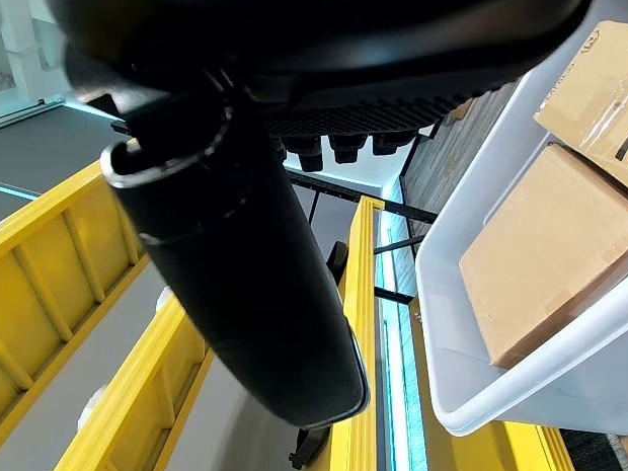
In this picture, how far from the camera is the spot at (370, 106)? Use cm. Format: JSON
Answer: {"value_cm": 6.2}
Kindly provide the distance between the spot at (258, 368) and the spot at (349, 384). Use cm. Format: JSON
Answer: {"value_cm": 3.4}
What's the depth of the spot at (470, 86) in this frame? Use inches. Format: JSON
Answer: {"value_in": 2.2}
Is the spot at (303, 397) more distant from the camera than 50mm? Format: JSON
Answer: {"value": true}
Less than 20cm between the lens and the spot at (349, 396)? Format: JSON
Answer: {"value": true}
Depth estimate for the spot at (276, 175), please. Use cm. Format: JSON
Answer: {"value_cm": 6.5}
